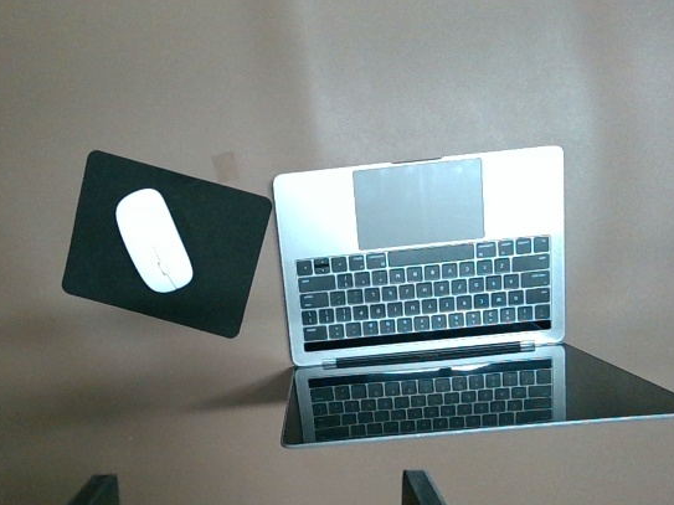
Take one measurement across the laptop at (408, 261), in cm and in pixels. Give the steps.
True size ≈ 30.1 cm
Endpoints: (283, 275), (562, 246)
Size in the image = √((562 - 283)² + (275 - 246)²) = 281 px
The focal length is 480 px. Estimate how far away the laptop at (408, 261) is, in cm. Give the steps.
Distance from the camera = focal length × true size / size in the image = 480 × 30.1 / 281 = 51.4 cm
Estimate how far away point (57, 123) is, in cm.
51.2
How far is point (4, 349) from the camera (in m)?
0.559
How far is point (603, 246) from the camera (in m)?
0.514
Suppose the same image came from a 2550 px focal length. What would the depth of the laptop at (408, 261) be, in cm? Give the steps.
Distance from the camera = focal length × true size / size in the image = 2550 × 30.1 / 281 = 273.1 cm
